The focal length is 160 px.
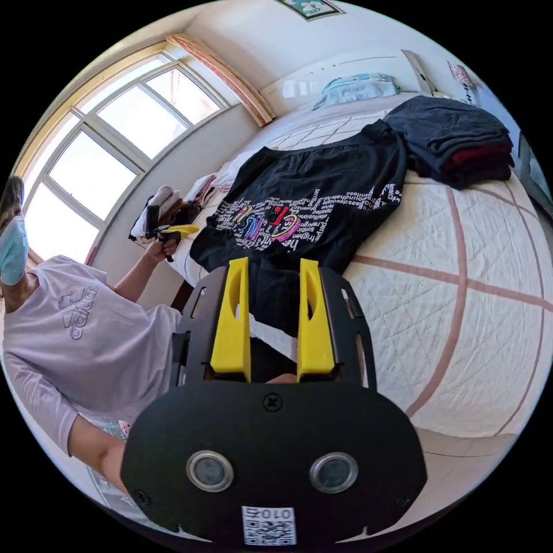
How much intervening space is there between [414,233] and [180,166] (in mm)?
1779

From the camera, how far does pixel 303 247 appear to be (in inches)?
10.42

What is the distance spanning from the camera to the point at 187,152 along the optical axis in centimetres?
111.4

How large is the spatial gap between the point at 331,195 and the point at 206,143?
1.749m

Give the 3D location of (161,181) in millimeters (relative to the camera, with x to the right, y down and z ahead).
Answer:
(-1048, -908, 1071)

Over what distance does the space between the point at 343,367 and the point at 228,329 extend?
54mm

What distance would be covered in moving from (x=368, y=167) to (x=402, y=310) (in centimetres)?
30.9

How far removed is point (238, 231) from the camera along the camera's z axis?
41.7 centimetres

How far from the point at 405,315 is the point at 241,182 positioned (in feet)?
2.129

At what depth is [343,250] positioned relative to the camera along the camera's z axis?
20.0 cm

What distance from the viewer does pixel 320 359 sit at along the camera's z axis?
0.203 ft

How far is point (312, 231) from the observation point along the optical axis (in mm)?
265

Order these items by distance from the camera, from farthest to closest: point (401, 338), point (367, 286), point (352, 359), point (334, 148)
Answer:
point (334, 148), point (367, 286), point (401, 338), point (352, 359)

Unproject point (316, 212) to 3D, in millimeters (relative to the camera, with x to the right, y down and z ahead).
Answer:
(75, -133, 285)

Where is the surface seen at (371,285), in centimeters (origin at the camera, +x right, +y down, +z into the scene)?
(11.6, 0.4, 17.9)

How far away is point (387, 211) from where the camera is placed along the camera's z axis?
0.605ft

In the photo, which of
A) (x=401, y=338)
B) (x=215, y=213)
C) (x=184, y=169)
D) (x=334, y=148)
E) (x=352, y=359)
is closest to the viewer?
(x=352, y=359)

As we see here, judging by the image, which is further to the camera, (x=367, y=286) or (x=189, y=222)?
(x=189, y=222)

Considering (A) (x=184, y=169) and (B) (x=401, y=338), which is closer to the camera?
(B) (x=401, y=338)

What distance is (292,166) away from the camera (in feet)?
1.445

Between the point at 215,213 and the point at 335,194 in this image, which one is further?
the point at 215,213

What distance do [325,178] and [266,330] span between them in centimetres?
34.2

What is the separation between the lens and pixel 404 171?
19.6 cm
